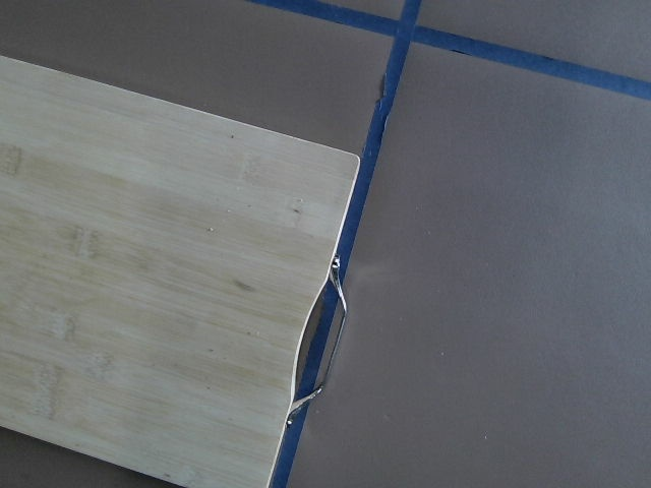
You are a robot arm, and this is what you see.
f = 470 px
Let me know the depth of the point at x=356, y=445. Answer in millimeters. roughly 318mm
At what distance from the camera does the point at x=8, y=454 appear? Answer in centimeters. roughly 33.3cm
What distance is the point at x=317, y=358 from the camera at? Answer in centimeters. roughly 31.6cm
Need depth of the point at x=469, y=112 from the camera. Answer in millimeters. roughly 299mm
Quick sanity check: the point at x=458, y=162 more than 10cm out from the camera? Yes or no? yes
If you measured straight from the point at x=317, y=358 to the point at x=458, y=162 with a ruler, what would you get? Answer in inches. roughly 6.2in
